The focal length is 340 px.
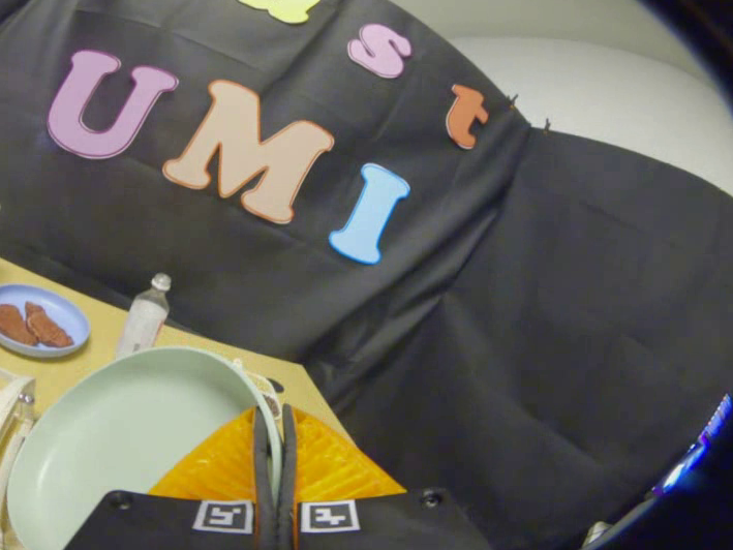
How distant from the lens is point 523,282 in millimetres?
1110

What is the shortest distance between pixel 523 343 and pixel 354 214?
2.369 ft

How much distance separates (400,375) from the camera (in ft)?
3.755

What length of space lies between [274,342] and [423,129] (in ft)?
2.978

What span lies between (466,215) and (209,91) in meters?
0.920

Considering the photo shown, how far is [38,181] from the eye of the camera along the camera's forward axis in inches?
19.19

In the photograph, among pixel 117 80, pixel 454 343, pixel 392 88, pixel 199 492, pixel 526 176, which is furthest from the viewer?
pixel 526 176

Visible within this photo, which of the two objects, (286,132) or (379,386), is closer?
(286,132)

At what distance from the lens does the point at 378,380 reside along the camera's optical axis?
117.5cm

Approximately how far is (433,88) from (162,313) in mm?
1172

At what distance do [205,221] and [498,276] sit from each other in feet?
3.214

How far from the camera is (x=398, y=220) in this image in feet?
3.431

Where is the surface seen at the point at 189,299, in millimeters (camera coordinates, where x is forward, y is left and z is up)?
(772, 443, -72)

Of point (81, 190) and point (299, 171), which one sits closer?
point (81, 190)

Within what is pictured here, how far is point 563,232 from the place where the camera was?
1085 millimetres

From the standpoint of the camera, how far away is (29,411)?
194 mm

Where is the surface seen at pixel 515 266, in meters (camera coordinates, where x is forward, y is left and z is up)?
(1.151, -0.548, 0.035)

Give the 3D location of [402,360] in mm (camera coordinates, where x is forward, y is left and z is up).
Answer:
(1181, -141, -345)

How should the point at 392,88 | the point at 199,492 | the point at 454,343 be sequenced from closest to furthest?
the point at 199,492
the point at 392,88
the point at 454,343

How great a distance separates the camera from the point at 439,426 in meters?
0.999

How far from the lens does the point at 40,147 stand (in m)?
0.463

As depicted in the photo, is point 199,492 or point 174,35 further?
point 174,35

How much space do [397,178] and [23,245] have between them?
3.542ft
